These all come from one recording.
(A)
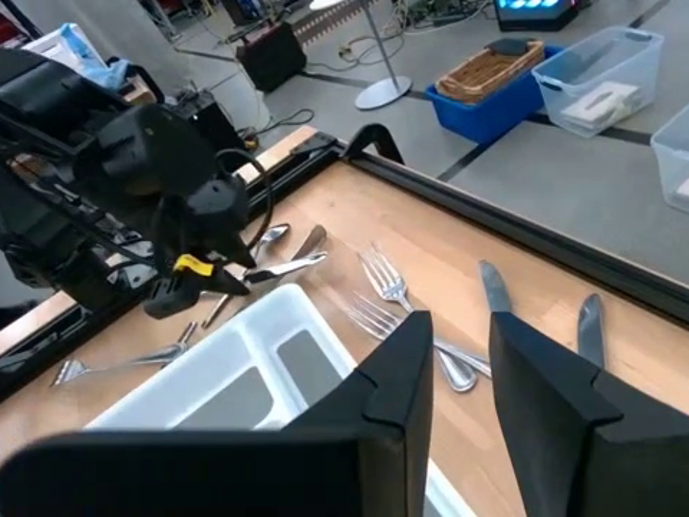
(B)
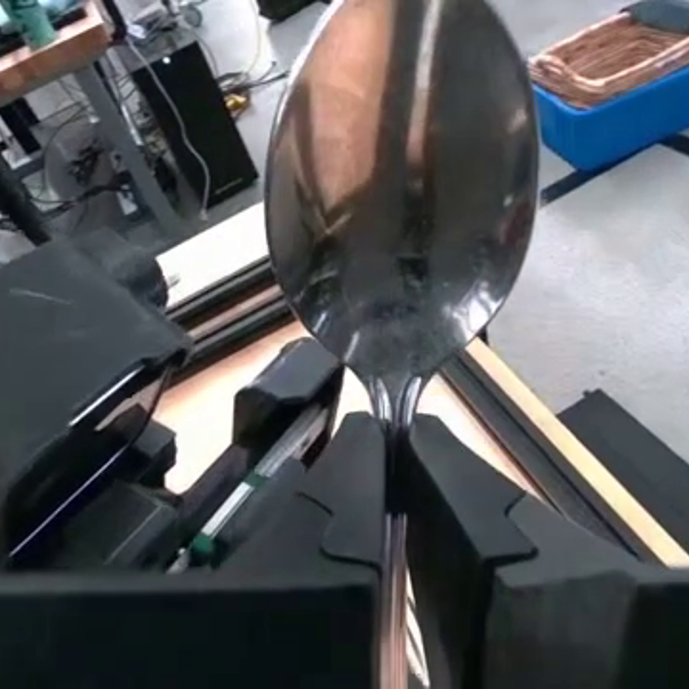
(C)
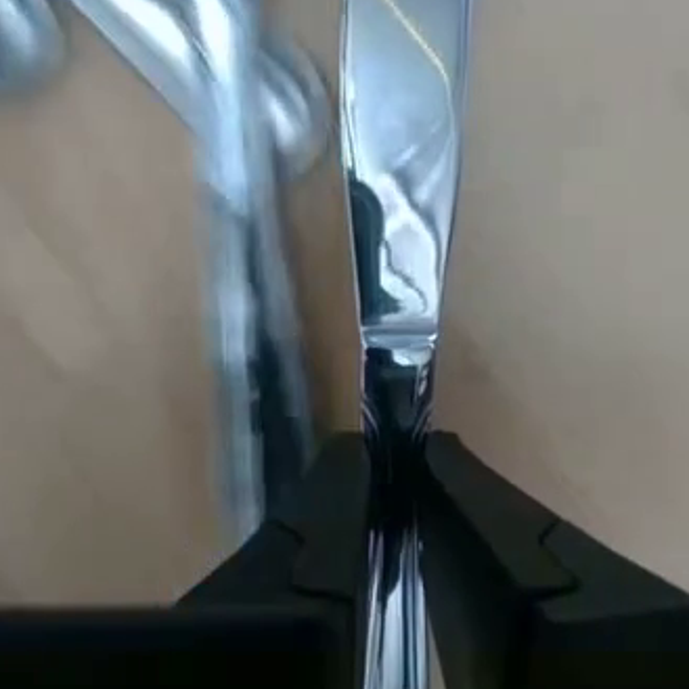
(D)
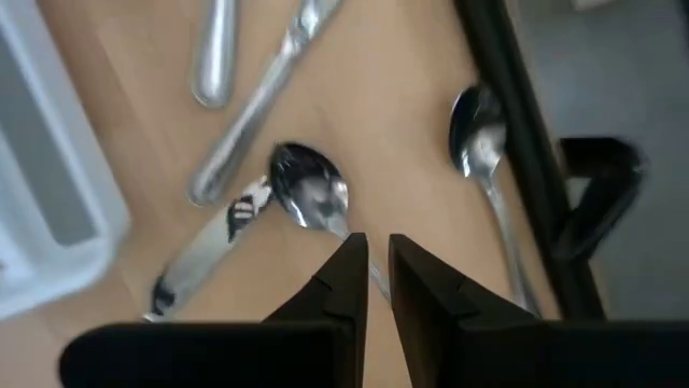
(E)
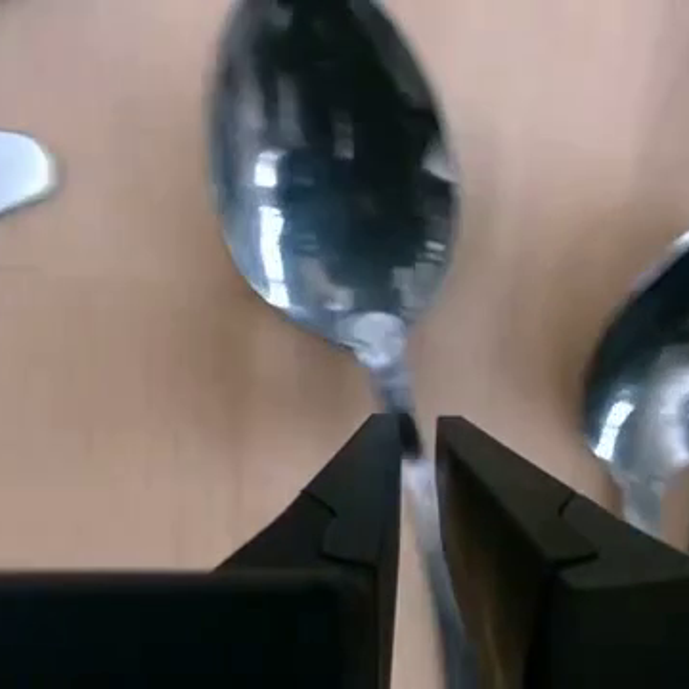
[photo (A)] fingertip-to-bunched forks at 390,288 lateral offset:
3.6 centimeters to the left
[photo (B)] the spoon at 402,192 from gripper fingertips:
4.4 centimeters
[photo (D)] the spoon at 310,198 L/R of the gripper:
Left
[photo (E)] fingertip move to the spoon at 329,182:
1.4 centimeters to the left, 4.5 centimeters up and 0.4 centimeters forward
